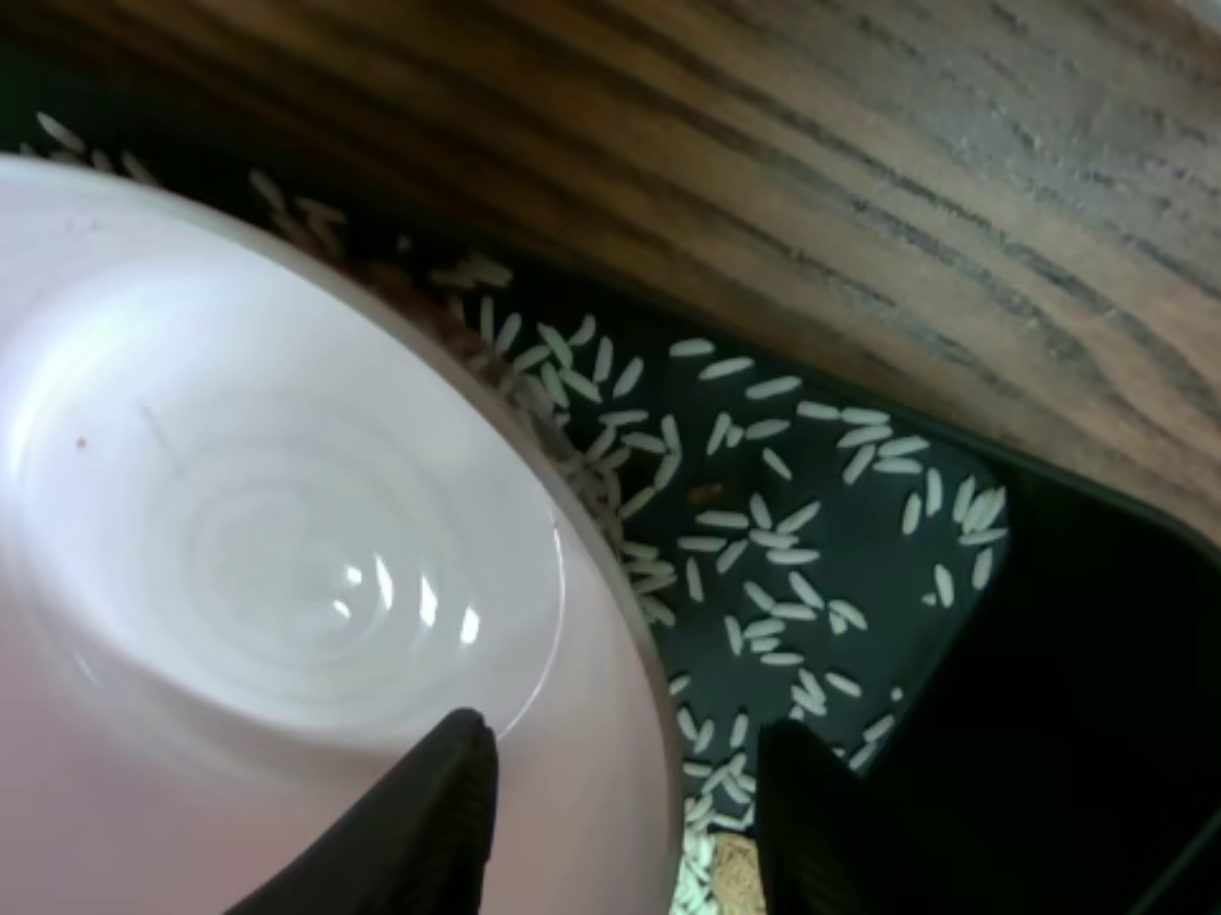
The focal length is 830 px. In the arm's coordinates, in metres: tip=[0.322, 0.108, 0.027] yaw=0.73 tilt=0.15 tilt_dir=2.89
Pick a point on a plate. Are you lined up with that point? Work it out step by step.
Plate: pixel (199, 542)
Where the gripper would land: (640, 616)
Error right in the image ~ -0.068 m
Error up in the image ~ 0.009 m
Image right, in the arm's axes = (cos(yaw), sin(yaw)) = (cos(0.73), sin(0.73)) = (0.745, 0.667)
Image up, in the arm's axes = (-sin(yaw), cos(yaw)) = (-0.667, 0.745)
Move = error right * image right + error up * image up = -0.068 * (0.745, 0.667) + 0.009 * (-0.667, 0.745) = (-0.057, -0.039) m
Goal = tip + move = (0.322, 0.108) + (-0.057, -0.039) = (0.265, 0.069) m
Distance to move = sqrt((-0.057)**2 + (-0.039)**2) = 0.069 m
Lined up (within 0.02 m)? 0.069 >= 0.02, so no
